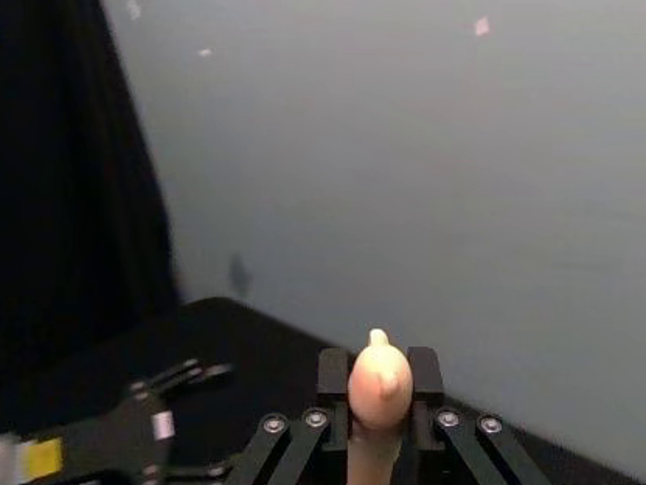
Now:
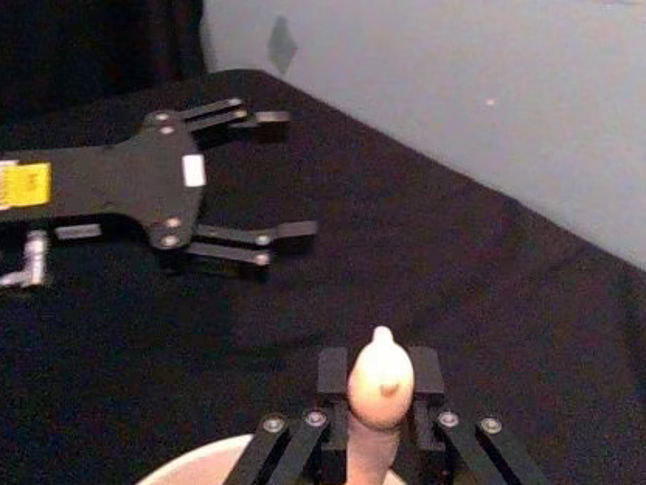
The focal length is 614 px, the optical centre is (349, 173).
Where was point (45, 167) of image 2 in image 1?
[57, 441]
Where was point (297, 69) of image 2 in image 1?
[255, 292]
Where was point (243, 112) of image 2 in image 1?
[197, 369]
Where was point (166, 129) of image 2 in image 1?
[141, 395]
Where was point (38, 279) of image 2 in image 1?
out of view
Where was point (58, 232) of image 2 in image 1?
out of view
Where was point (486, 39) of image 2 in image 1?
[387, 265]
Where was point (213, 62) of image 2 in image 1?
[184, 291]
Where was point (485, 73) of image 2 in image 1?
[392, 290]
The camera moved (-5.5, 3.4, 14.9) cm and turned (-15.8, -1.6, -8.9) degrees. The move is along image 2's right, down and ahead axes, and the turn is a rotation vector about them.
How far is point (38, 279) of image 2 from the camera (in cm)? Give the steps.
Match in image 1: out of view, so can't triangulate
Estimated depth: about 26.1 cm
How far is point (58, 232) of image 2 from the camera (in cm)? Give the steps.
Match in image 1: out of view, so can't triangulate
Estimated depth: about 28.1 cm
